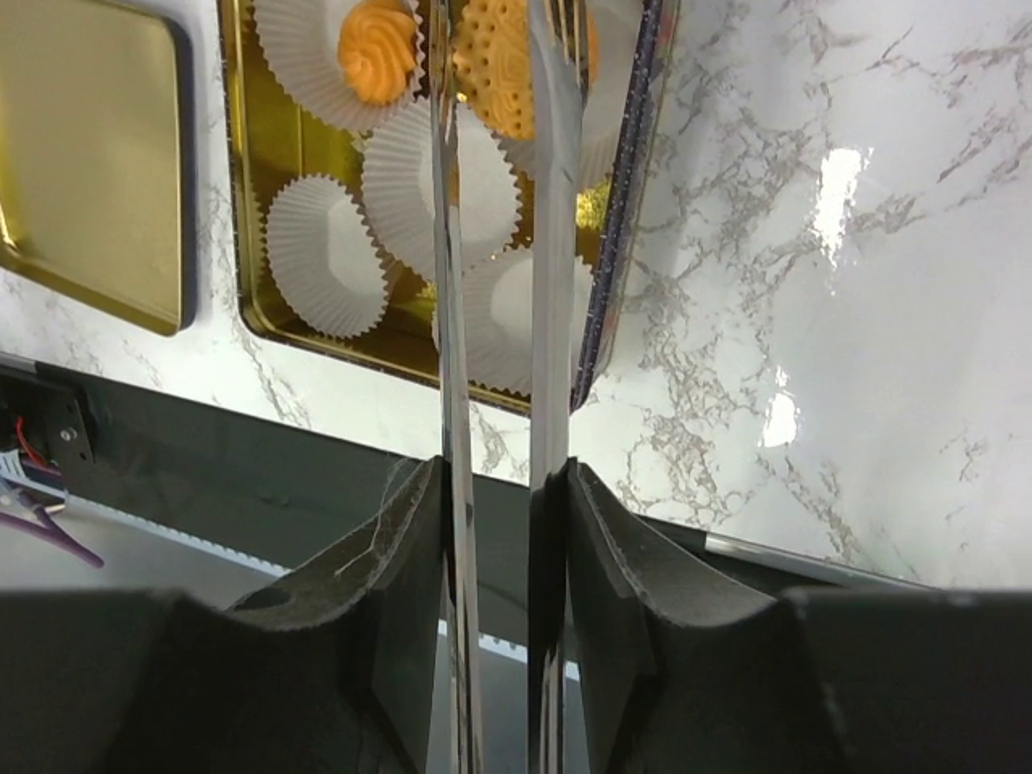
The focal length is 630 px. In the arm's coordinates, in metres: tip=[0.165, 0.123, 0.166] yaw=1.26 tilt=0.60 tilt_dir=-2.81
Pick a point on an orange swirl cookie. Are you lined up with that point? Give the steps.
Orange swirl cookie: at (378, 31)
Going straight down, the gripper lands at: (639, 309)
Offset right in the picture ~ -0.108 m
Offset up in the picture ~ 0.113 m
Picture right, in the arm's axes = (cos(yaw), sin(yaw)) = (cos(1.26), sin(1.26)) = (0.306, 0.952)
Picture up, in the arm's axes = (-sin(yaw), cos(yaw)) = (-0.952, 0.306)
Move = offset right * picture right + offset up * picture up = -0.108 * (0.306, 0.952) + 0.113 * (-0.952, 0.306) = (-0.141, -0.068) m
Goal = tip + move = (0.165, 0.123) + (-0.141, -0.068) = (0.024, 0.055) m
Length of the move = sqrt((-0.141)**2 + (-0.068)**2) = 0.157 m
Lined up (within 0.02 m)? 0.157 >= 0.02, so no
